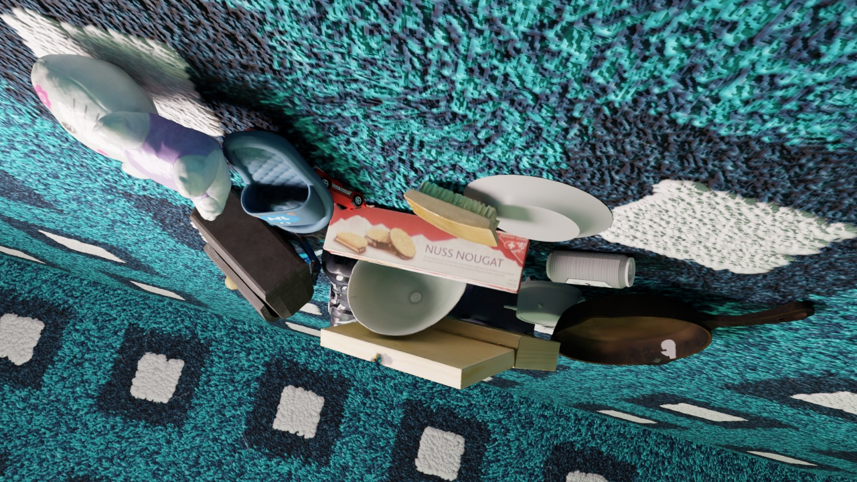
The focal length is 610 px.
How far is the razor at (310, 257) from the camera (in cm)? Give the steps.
Opposite edges: (293, 232), (315, 284)
True size parallel to the image plane ≈ 8.5 cm
Size in the image = √((315 − 293)² + (284 − 232)²) = 56 px
Depth = focal length × true size / size in the image = 610 × 8.5 / 56 = 92.6 cm
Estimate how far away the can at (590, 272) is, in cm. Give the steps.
Opposite edges: (546, 265), (635, 272)
True size parallel to the image plane ≈ 11.6 cm
Size in the image = √((635 − 546)² + (272 − 265)²) = 89 px
Depth = focal length × true size / size in the image = 610 × 11.6 / 89 = 79.5 cm
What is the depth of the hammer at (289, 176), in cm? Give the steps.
Opposite edges: (232, 132), (319, 230)
True size parallel to the image plane ≈ 18.1 cm
Size in the image = √((319 − 232)² + (230 − 132)²) = 131 px
Depth = focal length × true size / size in the image = 610 × 18.1 / 131 = 84.3 cm
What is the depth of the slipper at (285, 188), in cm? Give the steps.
Opposite edges: (230, 134), (315, 232)
True size parallel to the image plane ≈ 15.4 cm
Size in the image = √((315 − 230)² + (232 − 134)²) = 130 px
Depth = focal length × true size / size in the image = 610 × 15.4 / 130 = 72.3 cm
